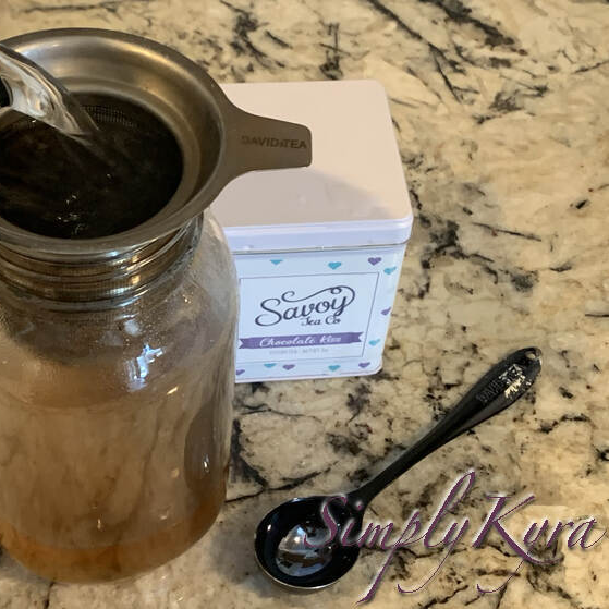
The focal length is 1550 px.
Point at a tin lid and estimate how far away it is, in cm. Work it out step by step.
Position in the image: (331, 179)
Endpoints: (255, 251), (386, 96)
Size in pixels = √((386 − 255)² + (251 − 96)²) = 203 px
True size ≈ 7.5 cm
Depth = focal length × true size ÷ size in pixels = 1550 × 7.5 ÷ 203 = 57.3 cm
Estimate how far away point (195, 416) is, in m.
0.55
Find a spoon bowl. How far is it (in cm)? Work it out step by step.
Position in the image: (305, 544)
Endpoints: (256, 556), (361, 525)
Size in pixels = √((361 − 256)² + (556 − 525)²) = 109 px
True size ≈ 4.0 cm
Depth = focal length × true size ÷ size in pixels = 1550 × 4.0 ÷ 109 = 56.9 cm
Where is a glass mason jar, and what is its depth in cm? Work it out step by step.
Position in the image: (102, 326)
Endpoints: (72, 579), (133, 38)
Size in pixels = √((133 − 72)² + (579 − 38)²) = 544 px
True size ≈ 18.3 cm
Depth = focal length × true size ÷ size in pixels = 1550 × 18.3 ÷ 544 = 52.1 cm
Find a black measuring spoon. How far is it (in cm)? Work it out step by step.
Position in the image: (304, 522)
Endpoints: (267, 574), (539, 354)
Size in pixels = √((539 − 267)² + (574 − 354)²) = 350 px
True size ≈ 13.1 cm
Depth = focal length × true size ÷ size in pixels = 1550 × 13.1 ÷ 350 = 58.0 cm
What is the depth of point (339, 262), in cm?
57.6
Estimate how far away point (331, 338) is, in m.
0.61
